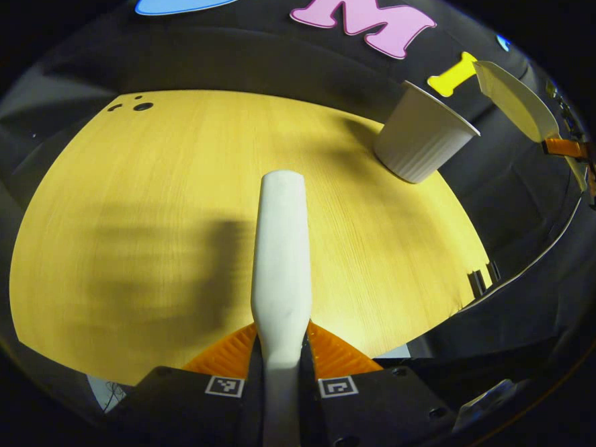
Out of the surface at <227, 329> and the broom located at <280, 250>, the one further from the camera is the surface at <227, 329>.
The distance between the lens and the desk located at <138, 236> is 21.8 cm.
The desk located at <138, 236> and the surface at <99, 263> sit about 7.0 cm from each other.
